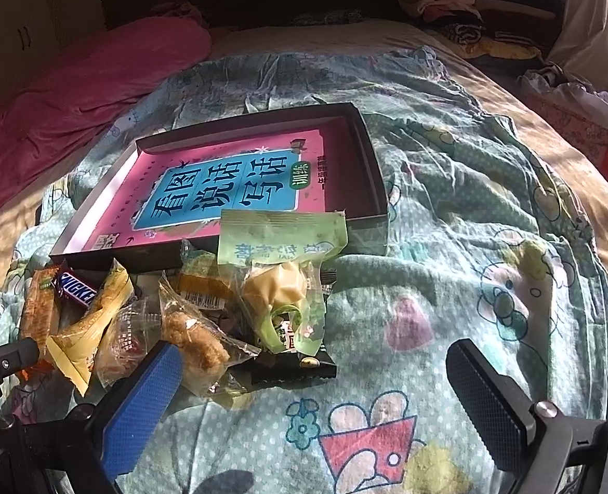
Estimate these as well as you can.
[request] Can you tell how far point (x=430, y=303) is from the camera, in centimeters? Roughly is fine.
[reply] about 19 cm
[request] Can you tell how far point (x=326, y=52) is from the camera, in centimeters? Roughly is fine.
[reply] about 77 cm
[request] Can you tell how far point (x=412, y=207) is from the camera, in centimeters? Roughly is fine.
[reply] about 26 cm
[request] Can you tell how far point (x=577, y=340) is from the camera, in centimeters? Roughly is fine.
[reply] about 15 cm
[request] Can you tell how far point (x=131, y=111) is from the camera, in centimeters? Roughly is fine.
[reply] about 56 cm
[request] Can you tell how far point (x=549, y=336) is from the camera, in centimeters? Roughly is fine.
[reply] about 15 cm
